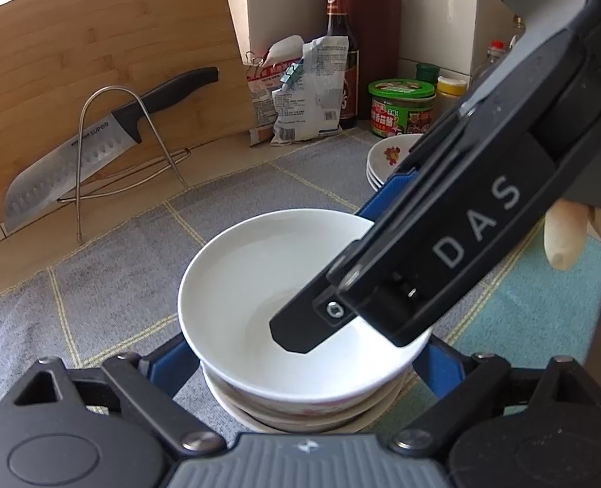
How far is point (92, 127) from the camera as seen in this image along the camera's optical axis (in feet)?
1.044

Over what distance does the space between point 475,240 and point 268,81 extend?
50.9 cm

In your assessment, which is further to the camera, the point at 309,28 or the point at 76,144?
the point at 309,28

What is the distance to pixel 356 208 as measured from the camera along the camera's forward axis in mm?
371

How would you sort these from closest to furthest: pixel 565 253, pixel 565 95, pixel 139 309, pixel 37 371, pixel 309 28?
pixel 565 95 < pixel 37 371 < pixel 565 253 < pixel 139 309 < pixel 309 28

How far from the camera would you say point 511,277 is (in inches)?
10.97

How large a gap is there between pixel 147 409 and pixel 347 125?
0.542m

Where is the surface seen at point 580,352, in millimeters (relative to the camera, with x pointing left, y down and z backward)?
(-218, 84, -208)

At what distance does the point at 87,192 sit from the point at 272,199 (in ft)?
0.813

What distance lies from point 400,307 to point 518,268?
29.0 centimetres

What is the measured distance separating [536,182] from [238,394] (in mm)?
123

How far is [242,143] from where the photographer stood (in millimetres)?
517

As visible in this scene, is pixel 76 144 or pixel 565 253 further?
pixel 76 144

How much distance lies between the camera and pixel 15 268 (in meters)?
0.308

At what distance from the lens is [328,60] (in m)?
0.461

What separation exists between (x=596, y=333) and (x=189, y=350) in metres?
0.305

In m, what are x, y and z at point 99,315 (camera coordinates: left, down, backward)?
(0.166, 0.058, -0.260)

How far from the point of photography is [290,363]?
6.72 inches

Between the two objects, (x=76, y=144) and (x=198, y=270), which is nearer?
(x=198, y=270)

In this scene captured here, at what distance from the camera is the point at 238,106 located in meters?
0.414

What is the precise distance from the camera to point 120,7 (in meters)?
0.308

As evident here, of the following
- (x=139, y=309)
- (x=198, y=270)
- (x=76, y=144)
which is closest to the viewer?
(x=198, y=270)

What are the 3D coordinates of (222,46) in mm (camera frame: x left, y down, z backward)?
(95, -241, -386)
